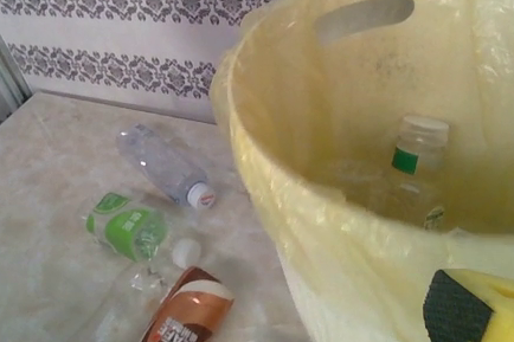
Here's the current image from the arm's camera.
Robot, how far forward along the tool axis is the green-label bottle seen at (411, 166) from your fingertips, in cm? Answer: Approximately 28.5 cm.
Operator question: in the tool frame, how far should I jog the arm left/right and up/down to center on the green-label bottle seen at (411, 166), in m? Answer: It's 0.192 m to the right and 0.148 m down in the gripper's frame.
